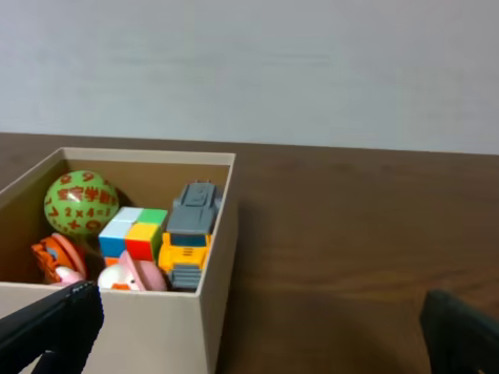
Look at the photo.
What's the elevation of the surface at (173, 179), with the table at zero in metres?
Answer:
0.070 meters
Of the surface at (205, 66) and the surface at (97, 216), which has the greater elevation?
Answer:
the surface at (205, 66)
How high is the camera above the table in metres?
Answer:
0.248 meters
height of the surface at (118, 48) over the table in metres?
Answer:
0.158 meters
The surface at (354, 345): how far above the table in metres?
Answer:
0.000 meters
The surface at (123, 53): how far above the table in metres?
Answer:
0.150 meters
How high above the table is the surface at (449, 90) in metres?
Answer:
0.108 meters
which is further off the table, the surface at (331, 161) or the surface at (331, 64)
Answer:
the surface at (331, 64)
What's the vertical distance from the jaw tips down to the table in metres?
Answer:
0.170 meters
